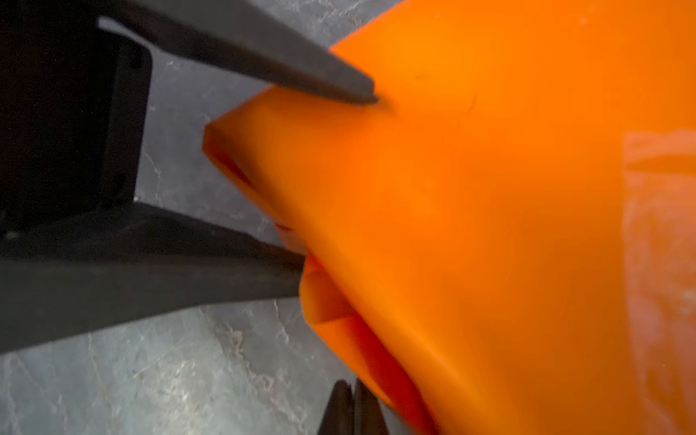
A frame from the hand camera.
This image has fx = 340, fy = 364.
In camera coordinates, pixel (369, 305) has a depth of seven centimetres.
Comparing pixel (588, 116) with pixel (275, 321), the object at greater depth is pixel (275, 321).
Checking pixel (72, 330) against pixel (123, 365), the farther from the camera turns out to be pixel (123, 365).
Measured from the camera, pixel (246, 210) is eighteen centimetres away.
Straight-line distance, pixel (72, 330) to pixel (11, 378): thirteen centimetres.
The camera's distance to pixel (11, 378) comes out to fifteen centimetres.
